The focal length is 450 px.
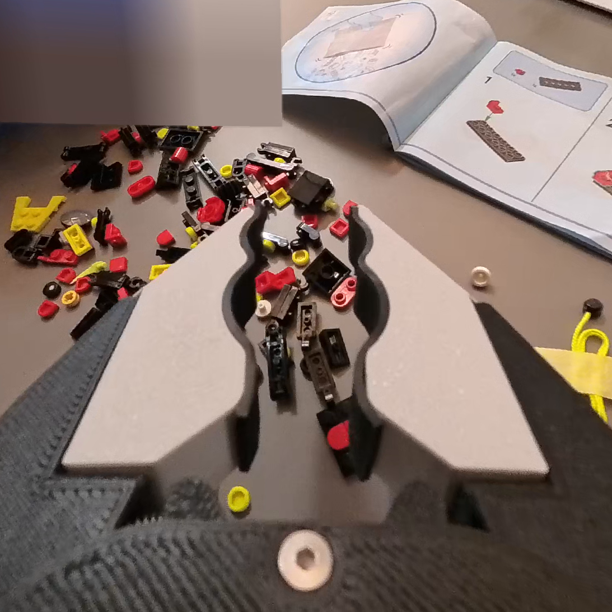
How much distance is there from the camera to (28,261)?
23.4cm

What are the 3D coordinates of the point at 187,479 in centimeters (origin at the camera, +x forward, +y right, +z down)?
(7.0, -1.7, 2.4)

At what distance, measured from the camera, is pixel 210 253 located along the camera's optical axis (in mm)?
107

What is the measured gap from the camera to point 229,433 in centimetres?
7.3

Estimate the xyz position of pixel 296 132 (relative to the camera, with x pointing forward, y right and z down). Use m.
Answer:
(0.248, -0.006, -0.102)

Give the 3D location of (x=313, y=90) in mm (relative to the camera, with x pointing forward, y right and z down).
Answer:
(233, 4, -120)

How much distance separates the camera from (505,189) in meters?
0.204

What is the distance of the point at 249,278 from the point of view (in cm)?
10.5

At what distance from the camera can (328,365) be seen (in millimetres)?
187

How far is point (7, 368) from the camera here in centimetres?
21.4

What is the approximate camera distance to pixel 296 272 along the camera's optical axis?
0.209 metres

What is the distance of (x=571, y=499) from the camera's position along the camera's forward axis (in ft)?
0.208

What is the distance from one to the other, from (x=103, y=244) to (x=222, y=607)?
0.220 metres
